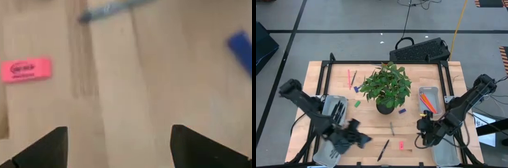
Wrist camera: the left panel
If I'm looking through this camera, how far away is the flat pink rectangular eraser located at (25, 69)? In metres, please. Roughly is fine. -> 0.27 metres
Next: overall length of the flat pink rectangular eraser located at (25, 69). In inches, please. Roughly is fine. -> 2 inches
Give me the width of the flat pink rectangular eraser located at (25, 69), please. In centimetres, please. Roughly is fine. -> 2 centimetres
